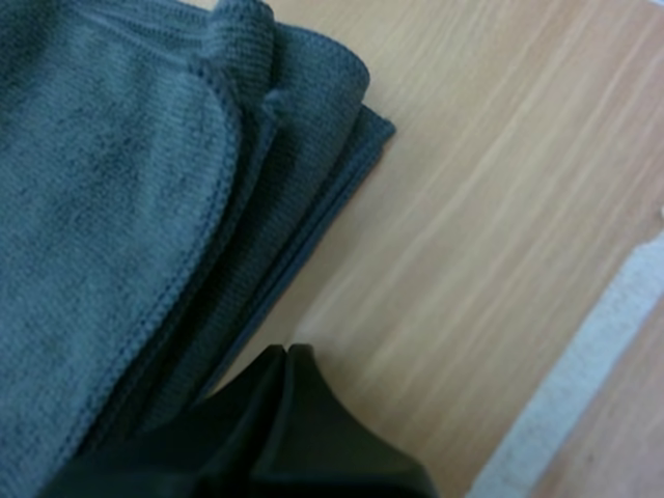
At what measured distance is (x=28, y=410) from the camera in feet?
0.35

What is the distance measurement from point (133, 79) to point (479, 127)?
11.5 cm

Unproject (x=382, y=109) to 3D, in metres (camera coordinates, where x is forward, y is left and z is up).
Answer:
(0.137, -0.016, 0.049)

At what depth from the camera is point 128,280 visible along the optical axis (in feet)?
0.37

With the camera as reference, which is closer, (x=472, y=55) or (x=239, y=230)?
(x=239, y=230)

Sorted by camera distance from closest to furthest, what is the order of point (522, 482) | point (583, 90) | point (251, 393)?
point (251, 393) < point (522, 482) < point (583, 90)

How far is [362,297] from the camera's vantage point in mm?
123

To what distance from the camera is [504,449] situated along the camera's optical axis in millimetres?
106

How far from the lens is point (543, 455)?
0.10m

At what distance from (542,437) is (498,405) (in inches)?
0.51

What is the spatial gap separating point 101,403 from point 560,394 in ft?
0.39

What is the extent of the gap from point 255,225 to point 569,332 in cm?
9.1

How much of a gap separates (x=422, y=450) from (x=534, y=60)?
0.13 meters

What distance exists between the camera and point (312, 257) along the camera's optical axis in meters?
0.13

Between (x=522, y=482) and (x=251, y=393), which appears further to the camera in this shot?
(x=522, y=482)

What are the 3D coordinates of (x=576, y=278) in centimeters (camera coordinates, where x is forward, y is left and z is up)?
(11.2, -6.8, -0.7)

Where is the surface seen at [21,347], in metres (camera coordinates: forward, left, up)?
(0.114, 0.091, -0.027)

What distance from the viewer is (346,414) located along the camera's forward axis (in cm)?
7.6

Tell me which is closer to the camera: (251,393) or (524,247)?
(251,393)

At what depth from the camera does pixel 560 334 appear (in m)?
0.11

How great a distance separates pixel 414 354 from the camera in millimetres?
116

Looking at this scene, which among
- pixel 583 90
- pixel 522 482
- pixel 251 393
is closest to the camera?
pixel 251 393

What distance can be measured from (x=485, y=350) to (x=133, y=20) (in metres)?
0.16
